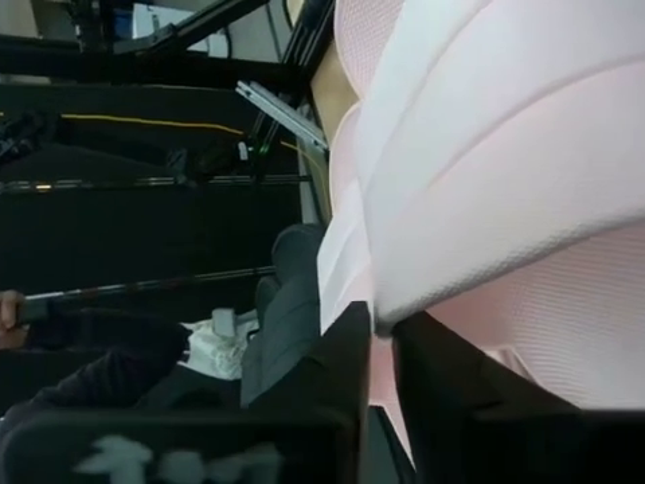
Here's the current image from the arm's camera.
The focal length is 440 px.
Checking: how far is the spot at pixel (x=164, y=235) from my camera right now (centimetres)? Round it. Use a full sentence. The spot at pixel (x=164, y=235) appears at a camera distance of 249 cm.
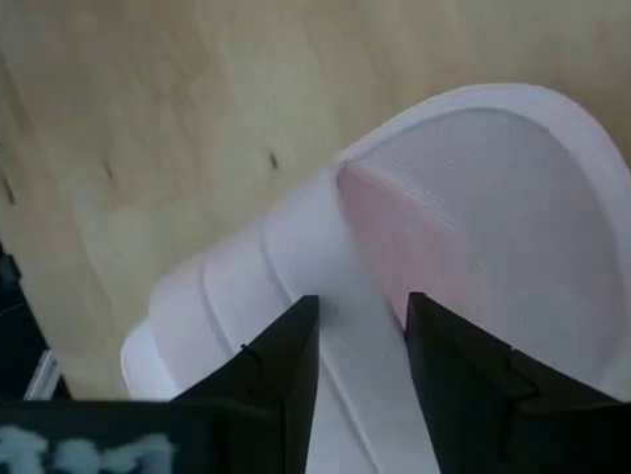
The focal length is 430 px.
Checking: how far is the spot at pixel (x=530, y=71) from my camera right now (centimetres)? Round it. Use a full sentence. The spot at pixel (x=530, y=71) appears at a camera distance of 11 cm.
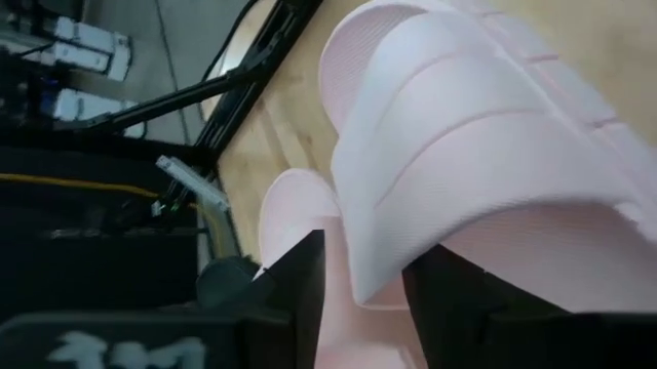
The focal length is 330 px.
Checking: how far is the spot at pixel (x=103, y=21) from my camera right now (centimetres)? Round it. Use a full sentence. The spot at pixel (x=103, y=21) appears at a camera distance of 506 cm.
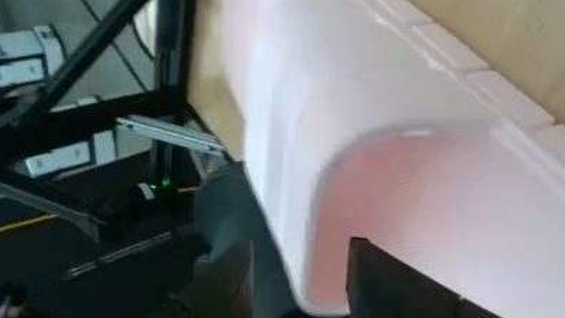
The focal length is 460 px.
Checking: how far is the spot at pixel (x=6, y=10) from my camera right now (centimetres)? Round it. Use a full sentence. The spot at pixel (x=6, y=10) appears at a camera distance of 545 cm.
